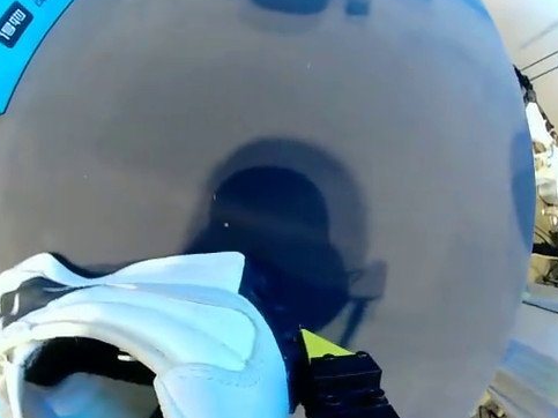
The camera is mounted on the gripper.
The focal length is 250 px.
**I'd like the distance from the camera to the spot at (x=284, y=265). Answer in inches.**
5.5 in.

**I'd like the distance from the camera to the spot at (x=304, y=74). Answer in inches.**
5.9 in.

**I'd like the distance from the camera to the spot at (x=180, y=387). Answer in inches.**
1.8 in.

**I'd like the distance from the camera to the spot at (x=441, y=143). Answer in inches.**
6.0 in.

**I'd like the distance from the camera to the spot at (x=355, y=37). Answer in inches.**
6.2 in.

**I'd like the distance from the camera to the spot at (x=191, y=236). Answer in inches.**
5.4 in.

